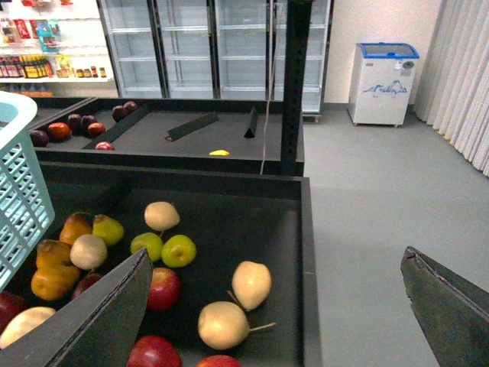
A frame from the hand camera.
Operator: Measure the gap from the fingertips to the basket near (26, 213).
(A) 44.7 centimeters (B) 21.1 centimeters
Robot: A
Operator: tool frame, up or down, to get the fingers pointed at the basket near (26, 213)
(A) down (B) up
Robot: A
